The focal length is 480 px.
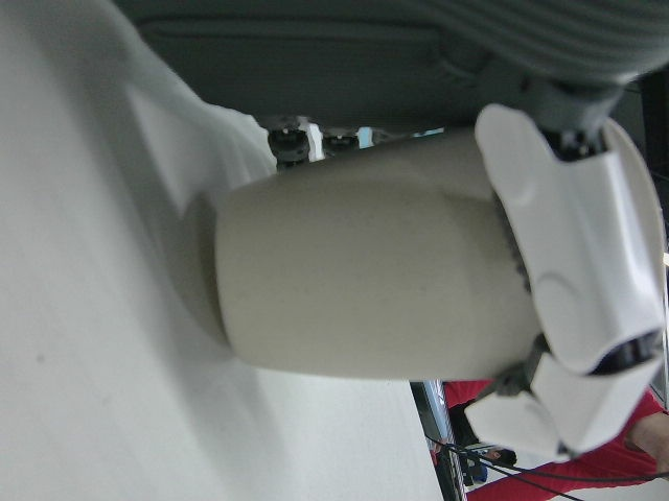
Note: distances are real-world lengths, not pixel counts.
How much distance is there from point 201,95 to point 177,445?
0.08m

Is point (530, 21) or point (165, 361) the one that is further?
point (165, 361)

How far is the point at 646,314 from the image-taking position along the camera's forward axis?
2.92 inches

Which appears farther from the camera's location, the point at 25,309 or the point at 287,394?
the point at 287,394

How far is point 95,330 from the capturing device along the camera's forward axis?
0.09 meters

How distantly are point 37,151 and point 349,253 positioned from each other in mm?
65

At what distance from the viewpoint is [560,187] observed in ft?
0.24

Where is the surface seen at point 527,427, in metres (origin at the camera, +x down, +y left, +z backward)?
(0.036, -0.039, -0.097)

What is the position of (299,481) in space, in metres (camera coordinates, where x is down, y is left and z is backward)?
(0.084, 0.013, -0.174)

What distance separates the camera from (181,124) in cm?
15.2

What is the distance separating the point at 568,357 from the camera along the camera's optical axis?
79 mm

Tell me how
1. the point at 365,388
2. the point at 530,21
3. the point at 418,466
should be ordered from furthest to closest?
the point at 418,466, the point at 365,388, the point at 530,21

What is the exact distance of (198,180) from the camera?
0.15 m

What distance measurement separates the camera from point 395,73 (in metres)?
0.09

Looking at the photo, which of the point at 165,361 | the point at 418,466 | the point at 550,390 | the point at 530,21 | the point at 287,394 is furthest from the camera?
the point at 418,466

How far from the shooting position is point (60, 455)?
0.258 feet

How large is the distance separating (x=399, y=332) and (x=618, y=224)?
0.05 metres

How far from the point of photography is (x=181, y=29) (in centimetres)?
8.0

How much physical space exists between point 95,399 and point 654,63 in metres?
0.10

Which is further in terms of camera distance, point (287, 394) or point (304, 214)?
point (287, 394)

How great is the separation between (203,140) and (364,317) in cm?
9.2

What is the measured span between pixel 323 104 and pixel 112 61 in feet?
0.20

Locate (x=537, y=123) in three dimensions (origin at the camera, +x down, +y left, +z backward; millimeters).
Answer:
(-19, -31, -74)
